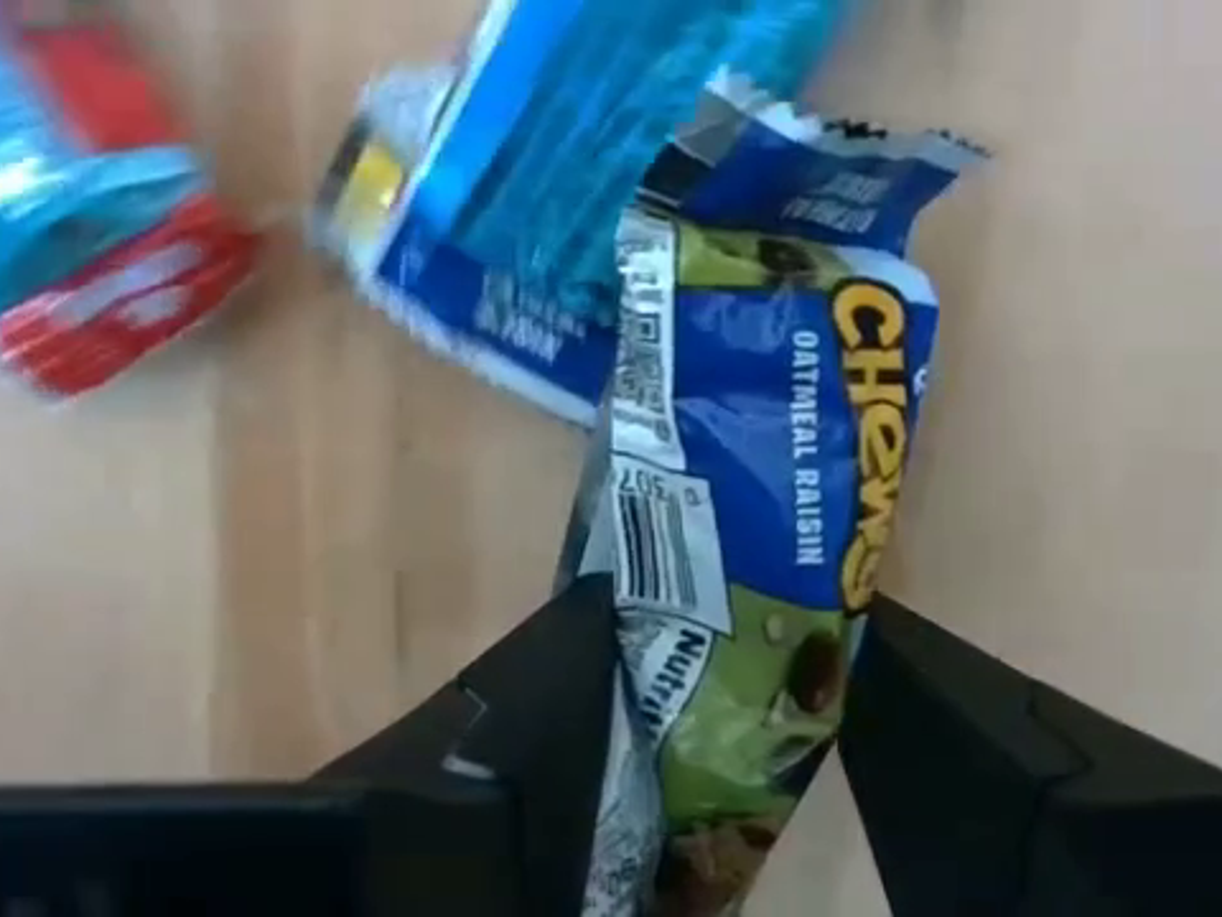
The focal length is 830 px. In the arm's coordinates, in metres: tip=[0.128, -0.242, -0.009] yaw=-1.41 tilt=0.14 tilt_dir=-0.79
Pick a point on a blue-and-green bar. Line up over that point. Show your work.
Blue-and-green bar: at (800, 459)
Where the gripper would land: (717, 611)
Offset right in the image ≈ 0.002 m
Offset up in the image ≈ 0.028 m
Image right, in the arm's axes = (cos(yaw), sin(yaw)) = (cos(-1.41), sin(-1.41)) = (0.160, -0.987)
Image up, in the arm's axes = (-sin(yaw), cos(yaw)) = (0.987, 0.160)
Move = offset right * image right + offset up * image up = 0.002 * (0.160, -0.987) + 0.028 * (0.987, 0.160) = (0.028, 0.003) m
Goal = tip + move = (0.128, -0.242) + (0.028, 0.003) = (0.156, -0.239) m
Length of the move = sqrt(0.028^2 + 0.003^2) = 0.028 m
Lined up already (within 0.02 m)? 0.028 >= 0.02, so no
